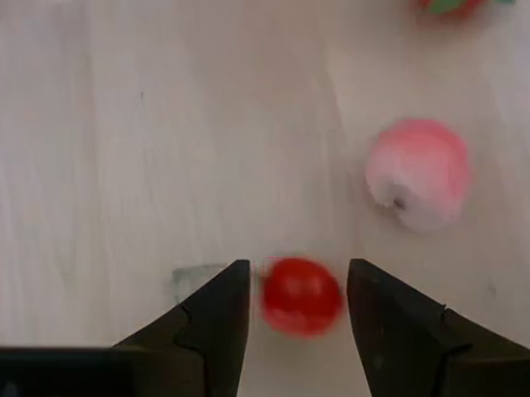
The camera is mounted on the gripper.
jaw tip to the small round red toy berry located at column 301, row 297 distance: 0.3 inches
